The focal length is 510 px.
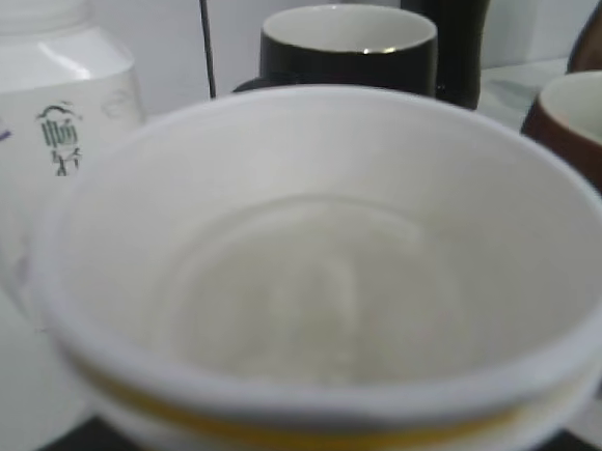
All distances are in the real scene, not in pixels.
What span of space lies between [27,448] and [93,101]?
0.348 ft

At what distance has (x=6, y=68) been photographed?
0.148m

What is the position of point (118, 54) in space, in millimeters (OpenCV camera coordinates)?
(-59, -56, 166)

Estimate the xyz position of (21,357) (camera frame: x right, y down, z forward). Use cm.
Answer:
(-9.8, 4.6, 18.3)

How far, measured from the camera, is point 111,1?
30.7cm

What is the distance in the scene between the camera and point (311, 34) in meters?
0.249

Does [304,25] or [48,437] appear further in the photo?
[304,25]

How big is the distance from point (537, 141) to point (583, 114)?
36 mm

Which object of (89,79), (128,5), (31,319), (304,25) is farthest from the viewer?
(128,5)

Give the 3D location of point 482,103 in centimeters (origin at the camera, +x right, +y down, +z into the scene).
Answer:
(13.3, -9.0, 37.5)

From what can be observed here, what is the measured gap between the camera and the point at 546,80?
1.354ft

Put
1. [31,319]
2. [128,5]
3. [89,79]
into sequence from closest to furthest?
[89,79] → [31,319] → [128,5]

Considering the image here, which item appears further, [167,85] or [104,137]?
[167,85]

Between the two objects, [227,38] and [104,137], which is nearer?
[104,137]

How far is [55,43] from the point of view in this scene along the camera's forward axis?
0.153 m

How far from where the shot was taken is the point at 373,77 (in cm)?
20.1

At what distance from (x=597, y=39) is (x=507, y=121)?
0.382 feet

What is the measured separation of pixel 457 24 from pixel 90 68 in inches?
8.38

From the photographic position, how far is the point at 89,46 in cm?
15.9

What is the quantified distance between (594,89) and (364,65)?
8.2 centimetres

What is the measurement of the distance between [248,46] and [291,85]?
163 millimetres

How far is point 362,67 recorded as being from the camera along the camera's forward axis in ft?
0.651

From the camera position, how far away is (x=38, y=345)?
18.8cm
